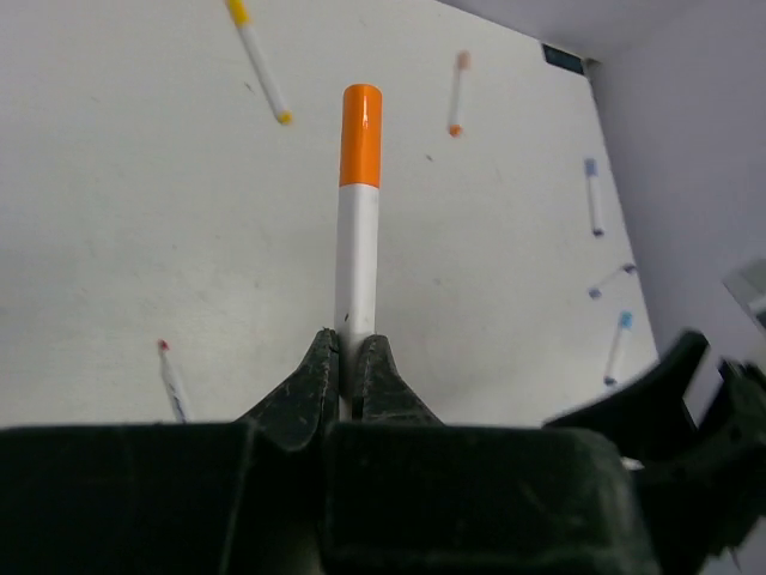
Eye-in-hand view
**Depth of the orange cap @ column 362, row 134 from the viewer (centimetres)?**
Its depth is about 13.9 cm.

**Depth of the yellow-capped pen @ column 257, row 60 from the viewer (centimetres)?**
Its depth is about 42.5 cm.

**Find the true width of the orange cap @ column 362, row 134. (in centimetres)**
I'd say 1.2 cm.

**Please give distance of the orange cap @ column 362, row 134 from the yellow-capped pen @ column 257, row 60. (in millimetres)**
It comes to 346 mm.

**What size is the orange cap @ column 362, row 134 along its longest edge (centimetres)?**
Estimated 3.0 cm.

